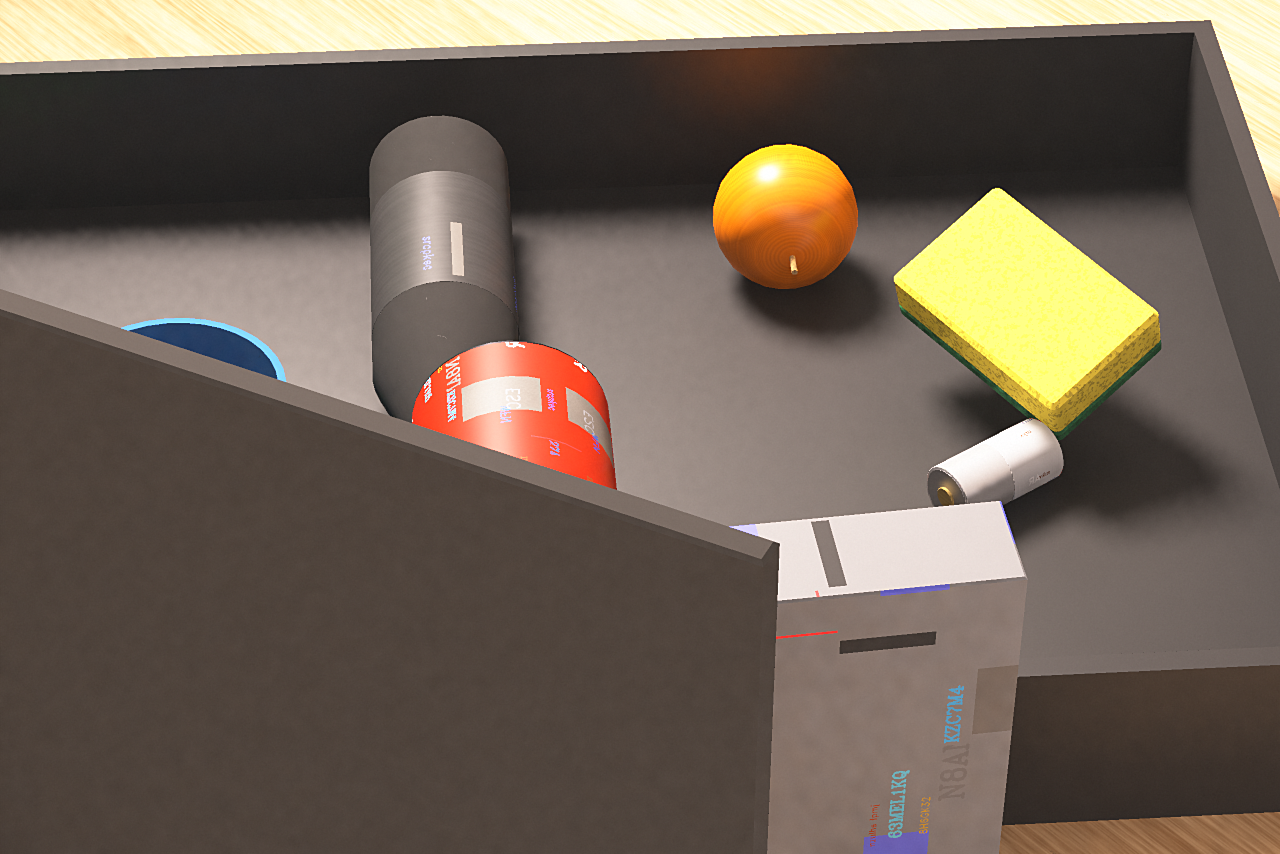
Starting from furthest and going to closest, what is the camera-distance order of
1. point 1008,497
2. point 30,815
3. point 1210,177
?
1. point 1210,177
2. point 1008,497
3. point 30,815

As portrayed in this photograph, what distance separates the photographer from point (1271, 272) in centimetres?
137.7

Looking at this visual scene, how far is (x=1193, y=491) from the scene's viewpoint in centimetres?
137.7

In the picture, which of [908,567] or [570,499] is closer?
[570,499]

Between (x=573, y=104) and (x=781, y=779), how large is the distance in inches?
17.56

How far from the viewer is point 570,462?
1.218m

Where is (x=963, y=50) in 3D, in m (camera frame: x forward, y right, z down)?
(1.496, 0.141, -0.164)

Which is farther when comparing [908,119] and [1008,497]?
[908,119]

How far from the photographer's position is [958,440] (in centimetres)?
140.0

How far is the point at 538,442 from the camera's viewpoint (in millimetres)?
1220

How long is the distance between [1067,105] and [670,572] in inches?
33.37

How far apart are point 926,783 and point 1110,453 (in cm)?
27.8

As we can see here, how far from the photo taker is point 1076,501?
137.2cm

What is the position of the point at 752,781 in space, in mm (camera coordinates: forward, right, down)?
(737, 24, 76)

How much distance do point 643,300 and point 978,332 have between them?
16.6 cm

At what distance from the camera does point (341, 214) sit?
1515 mm

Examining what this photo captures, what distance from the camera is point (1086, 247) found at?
4.918ft

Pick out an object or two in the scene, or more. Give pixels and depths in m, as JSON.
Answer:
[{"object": "bottle", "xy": [437, 252], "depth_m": 1.396}, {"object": "battery", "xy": [998, 467], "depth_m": 1.351}]
